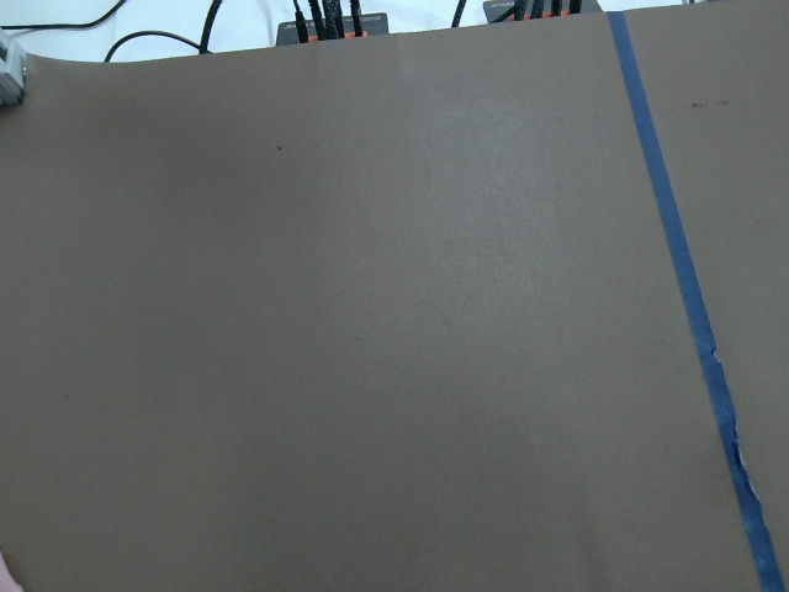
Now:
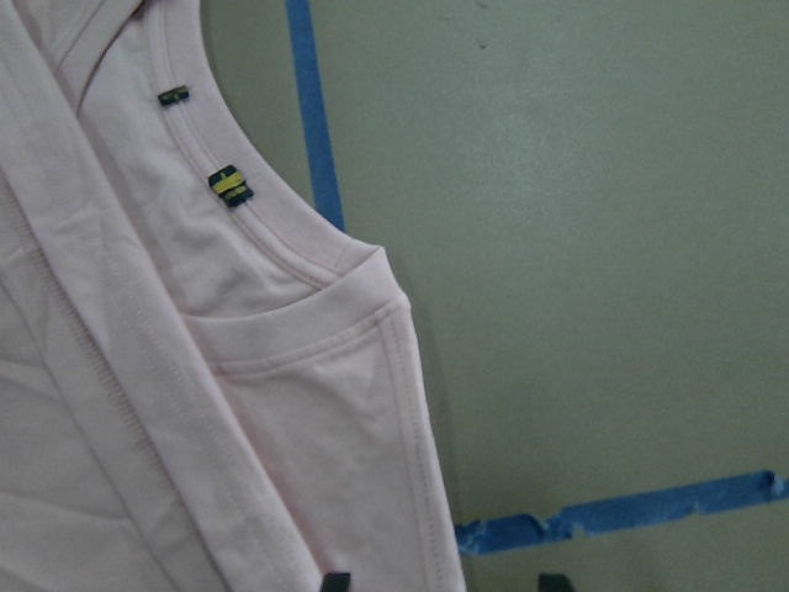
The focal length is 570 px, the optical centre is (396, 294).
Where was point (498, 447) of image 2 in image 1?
out of view
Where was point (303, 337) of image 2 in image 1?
out of view
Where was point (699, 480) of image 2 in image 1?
out of view
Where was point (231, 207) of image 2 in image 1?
out of view
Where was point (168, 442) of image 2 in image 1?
out of view
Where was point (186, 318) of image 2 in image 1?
out of view
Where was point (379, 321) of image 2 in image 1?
out of view
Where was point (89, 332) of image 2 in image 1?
out of view
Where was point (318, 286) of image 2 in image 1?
out of view
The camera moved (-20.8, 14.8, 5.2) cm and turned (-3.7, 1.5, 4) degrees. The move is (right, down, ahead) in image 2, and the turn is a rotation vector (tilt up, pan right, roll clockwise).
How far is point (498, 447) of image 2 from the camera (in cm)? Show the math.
In image 1: out of view, so can't triangulate
Depth by eye ≈ 19.1 cm
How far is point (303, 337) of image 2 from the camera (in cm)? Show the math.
In image 1: out of view, so can't triangulate
Depth by eye ≈ 20.4 cm
